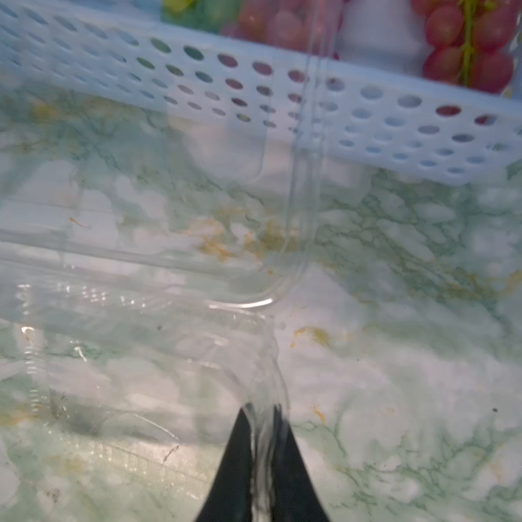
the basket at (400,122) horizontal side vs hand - right
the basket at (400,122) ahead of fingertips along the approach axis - 7.5 cm
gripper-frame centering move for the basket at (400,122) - right by 6.3 cm and up by 8.0 cm
